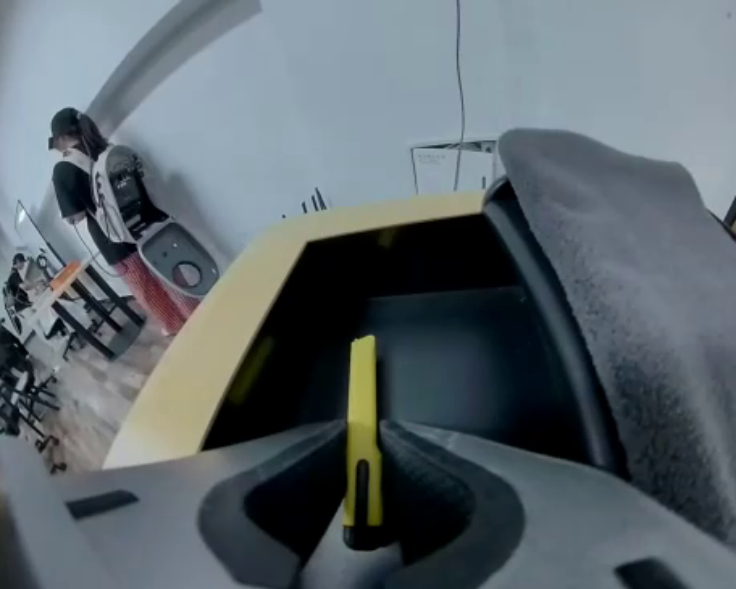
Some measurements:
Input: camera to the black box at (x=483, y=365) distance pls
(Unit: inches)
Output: approximately 4.8 inches
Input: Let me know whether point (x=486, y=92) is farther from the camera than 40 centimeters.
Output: yes
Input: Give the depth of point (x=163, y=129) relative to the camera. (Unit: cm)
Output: approximately 86.4 centimeters
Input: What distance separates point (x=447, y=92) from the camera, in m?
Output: approximately 0.602 meters
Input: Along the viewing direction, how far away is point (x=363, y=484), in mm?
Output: approximately 90 millimeters
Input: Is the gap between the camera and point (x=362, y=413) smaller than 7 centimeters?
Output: no
